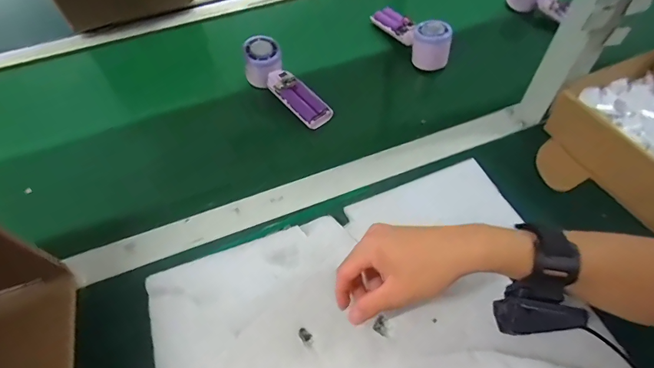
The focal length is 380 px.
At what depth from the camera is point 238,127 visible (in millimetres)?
617

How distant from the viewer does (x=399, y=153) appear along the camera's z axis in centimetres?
50.4

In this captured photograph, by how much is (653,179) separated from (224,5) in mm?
697

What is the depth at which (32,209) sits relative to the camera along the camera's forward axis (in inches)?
20.32

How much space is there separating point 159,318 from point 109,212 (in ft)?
0.860

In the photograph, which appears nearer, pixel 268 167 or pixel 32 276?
pixel 32 276

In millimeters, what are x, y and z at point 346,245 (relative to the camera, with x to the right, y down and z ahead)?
(21, 67, 409)

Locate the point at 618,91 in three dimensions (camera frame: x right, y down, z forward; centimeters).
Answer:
(38.8, -12.4, 49.5)

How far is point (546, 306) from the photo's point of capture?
0.312 meters

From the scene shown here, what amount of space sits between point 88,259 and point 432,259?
1.203ft

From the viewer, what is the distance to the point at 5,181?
50.0 cm

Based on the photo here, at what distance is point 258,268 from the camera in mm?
402

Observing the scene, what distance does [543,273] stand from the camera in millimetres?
307

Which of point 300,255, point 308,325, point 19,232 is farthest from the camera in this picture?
point 19,232

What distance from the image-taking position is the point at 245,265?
40.3 cm

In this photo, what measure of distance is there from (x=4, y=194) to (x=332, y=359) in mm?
470

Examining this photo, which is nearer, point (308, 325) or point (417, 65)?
point (308, 325)

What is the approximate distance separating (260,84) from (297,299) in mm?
327

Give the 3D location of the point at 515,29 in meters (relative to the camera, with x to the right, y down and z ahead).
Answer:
(0.309, -0.253, 0.613)

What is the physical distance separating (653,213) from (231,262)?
465mm

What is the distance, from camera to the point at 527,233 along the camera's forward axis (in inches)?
12.57

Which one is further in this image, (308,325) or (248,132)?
(248,132)

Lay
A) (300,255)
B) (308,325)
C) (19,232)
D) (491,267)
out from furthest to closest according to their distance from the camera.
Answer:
(19,232) > (300,255) > (308,325) > (491,267)
